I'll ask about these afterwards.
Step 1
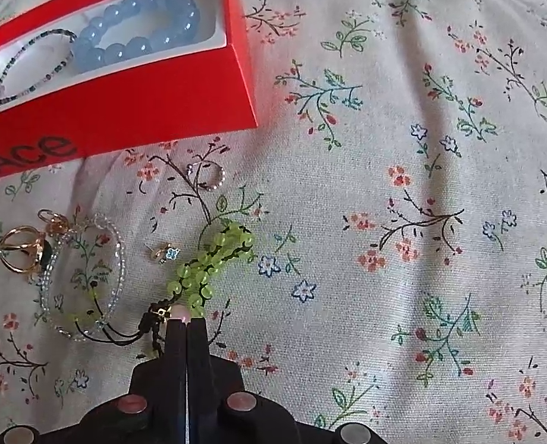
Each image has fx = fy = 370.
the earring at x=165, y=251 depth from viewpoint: 15.6 centimetres
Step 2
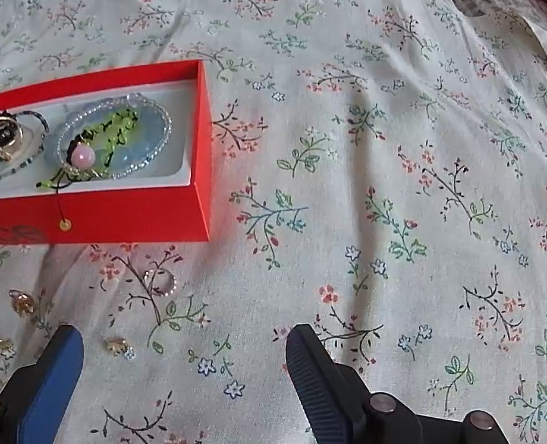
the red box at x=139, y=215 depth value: 17.2 centimetres
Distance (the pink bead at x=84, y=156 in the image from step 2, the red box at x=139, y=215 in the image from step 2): 4.0 centimetres
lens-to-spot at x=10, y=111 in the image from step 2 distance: 19.7 centimetres
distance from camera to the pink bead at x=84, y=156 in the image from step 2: 15.2 centimetres
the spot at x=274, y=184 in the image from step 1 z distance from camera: 16.4 centimetres
